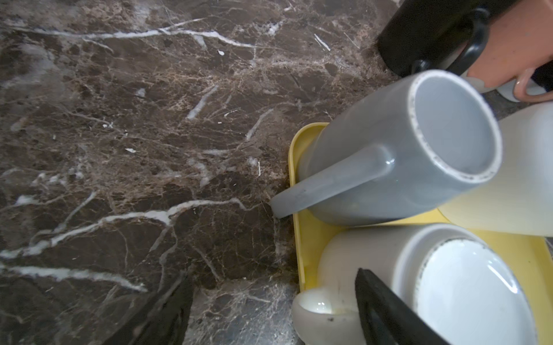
Input: In this gripper-camera shot, is the black mug seen at (429, 26) positioned more than 150 mm from the fingertips, measured point to point?
A: Yes
B: No
Output: A
Input: When the black mug seen at (429, 26) is the comparison point, does the handle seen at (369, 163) sit closer to the camera or farther from it?
A: closer
B: farther
Output: A
Input: For horizontal alignment with the stationary gripper, must the white mug seen at (435, 264) be moved to the left?
A: No
B: Yes
Output: B
Input: As seen in the frame, should the handle be carried up or down to reach the black mug seen at (429, 26)?
A: up
B: down
Output: A
Input: Looking at the image, are the gripper's fingertips to the left or to the right of the handle?
A: left
B: right
Output: A
Input: The black mug seen at (429, 26) is staying where it is; to get the white mug seen at (435, 264) there, must it go farther from the camera or closer to it?
A: closer
B: farther
Output: B
Input: Down or up in the picture: which way must the handle go to end up at the white mug seen at (435, 264)?
A: up
B: down
Output: B
